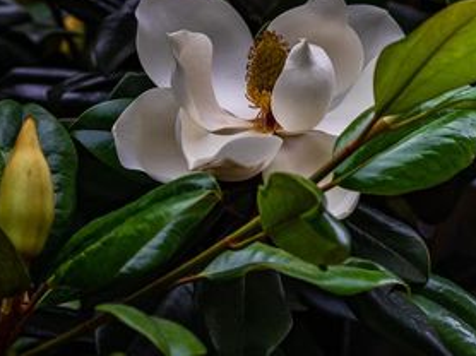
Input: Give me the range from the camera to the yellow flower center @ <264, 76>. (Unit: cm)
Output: 136.3cm
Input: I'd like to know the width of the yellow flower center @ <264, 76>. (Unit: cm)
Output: 2.1cm
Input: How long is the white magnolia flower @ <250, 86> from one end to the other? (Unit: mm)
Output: 183mm
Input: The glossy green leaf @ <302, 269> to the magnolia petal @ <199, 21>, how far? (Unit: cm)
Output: 26.7cm
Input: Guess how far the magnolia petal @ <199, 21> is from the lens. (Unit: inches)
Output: 54.4in
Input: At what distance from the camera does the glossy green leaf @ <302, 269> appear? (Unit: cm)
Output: 115.6cm
